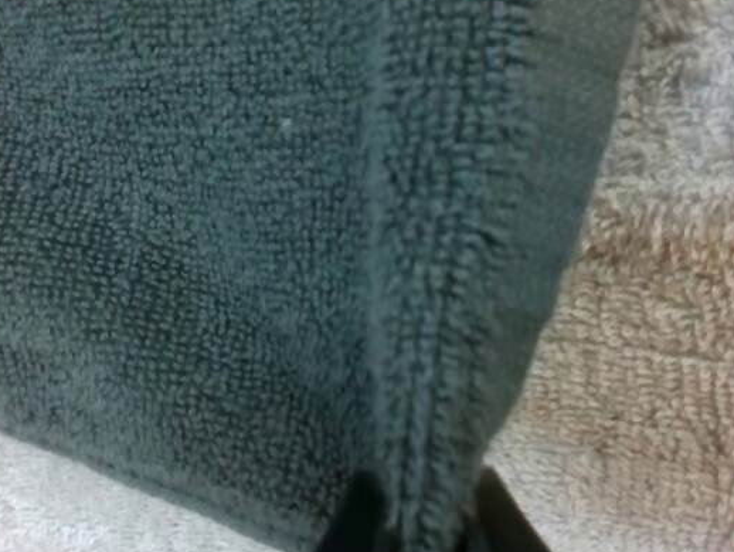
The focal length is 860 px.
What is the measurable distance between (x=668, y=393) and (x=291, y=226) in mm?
68

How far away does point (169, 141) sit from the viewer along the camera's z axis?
14.1 cm

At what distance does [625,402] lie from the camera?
145mm

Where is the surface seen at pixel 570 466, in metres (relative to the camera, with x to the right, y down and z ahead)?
(0.036, 0.034, 0.152)

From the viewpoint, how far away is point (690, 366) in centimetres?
14.0

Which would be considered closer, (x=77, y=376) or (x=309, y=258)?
(x=309, y=258)

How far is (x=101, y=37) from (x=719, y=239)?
0.103 metres

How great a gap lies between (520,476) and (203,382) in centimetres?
6.0

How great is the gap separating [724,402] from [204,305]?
87 mm

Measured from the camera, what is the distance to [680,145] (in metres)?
0.131

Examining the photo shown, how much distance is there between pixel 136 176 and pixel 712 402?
4.00 inches

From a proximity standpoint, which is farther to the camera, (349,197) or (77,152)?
(77,152)

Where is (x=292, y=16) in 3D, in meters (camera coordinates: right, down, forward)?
(-0.011, -0.038, 0.128)

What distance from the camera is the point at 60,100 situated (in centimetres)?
14.8

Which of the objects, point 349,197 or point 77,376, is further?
point 77,376

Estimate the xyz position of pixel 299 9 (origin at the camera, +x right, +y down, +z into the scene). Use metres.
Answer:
(-0.010, -0.039, 0.127)

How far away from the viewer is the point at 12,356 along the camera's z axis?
160mm

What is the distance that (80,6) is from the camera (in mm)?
142

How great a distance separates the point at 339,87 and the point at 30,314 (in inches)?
2.85

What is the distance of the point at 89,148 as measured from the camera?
0.484 feet

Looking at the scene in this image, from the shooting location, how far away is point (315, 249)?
0.131 meters
